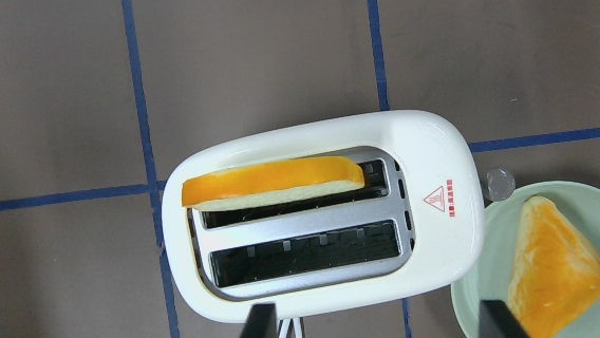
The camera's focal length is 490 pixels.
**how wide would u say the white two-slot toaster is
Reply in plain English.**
Approximately 5.0 inches.

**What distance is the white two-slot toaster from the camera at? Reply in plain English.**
13.4 inches.

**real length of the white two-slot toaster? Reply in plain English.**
My estimate is 8.5 inches.

